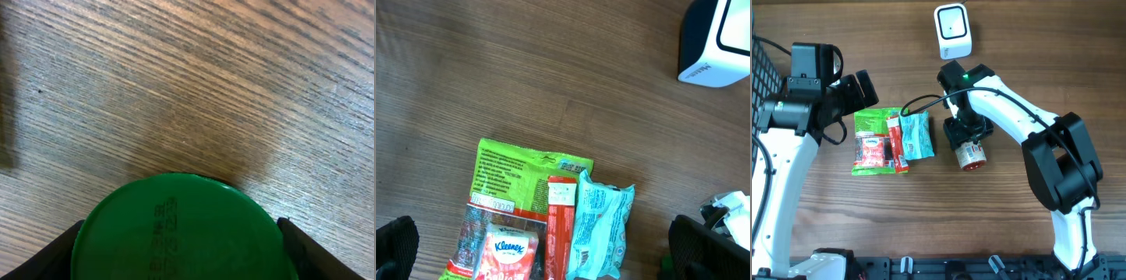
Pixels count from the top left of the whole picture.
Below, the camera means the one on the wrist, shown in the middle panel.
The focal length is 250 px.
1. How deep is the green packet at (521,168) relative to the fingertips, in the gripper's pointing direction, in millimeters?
174 mm
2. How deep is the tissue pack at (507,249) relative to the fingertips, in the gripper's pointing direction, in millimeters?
100 mm
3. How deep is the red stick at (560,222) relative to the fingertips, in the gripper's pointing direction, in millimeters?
142 mm
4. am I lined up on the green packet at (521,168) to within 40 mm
nope
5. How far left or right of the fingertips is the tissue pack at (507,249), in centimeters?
left 3.5 cm
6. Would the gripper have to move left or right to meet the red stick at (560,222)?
right
